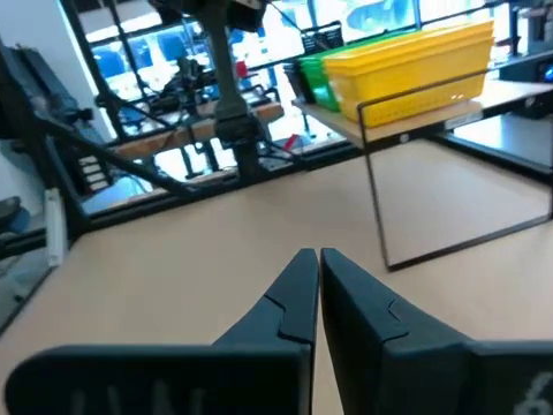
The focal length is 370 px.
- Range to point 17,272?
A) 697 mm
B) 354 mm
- A
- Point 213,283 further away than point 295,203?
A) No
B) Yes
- A
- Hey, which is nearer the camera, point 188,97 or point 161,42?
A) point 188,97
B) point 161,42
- A
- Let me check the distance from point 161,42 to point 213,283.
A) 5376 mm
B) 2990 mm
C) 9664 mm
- B
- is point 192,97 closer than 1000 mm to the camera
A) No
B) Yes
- A
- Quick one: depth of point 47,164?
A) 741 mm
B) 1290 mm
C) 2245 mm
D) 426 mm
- A
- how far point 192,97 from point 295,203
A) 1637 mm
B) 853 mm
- A
